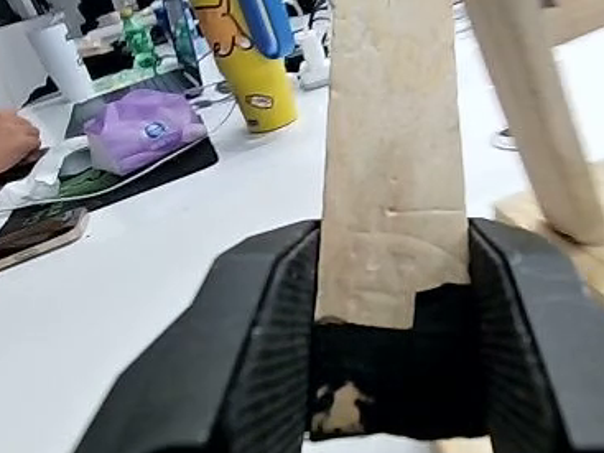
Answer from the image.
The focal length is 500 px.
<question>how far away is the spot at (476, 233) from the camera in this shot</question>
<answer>8.6 centimeters, roughly.</answer>
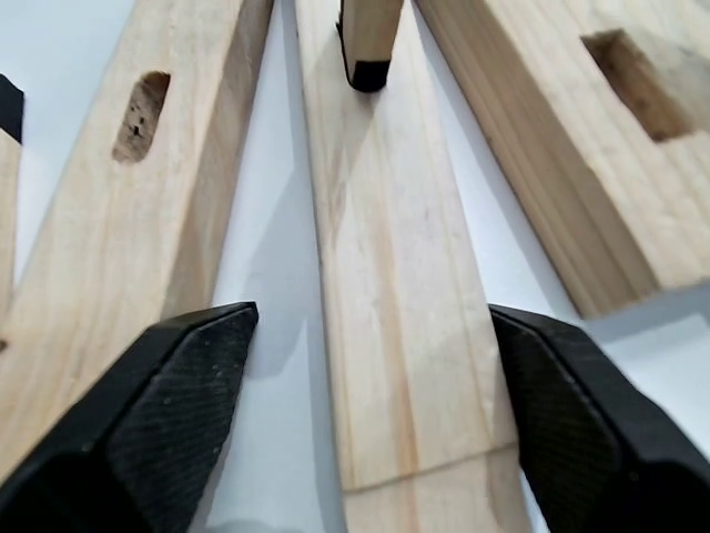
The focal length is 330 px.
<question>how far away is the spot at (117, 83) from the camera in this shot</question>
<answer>10.8 centimeters, roughly.</answer>
